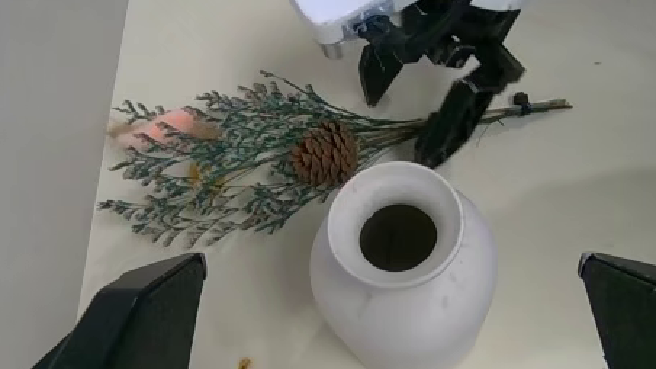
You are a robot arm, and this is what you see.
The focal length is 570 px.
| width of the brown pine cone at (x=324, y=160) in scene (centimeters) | 4 |
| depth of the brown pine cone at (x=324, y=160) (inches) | 13 |
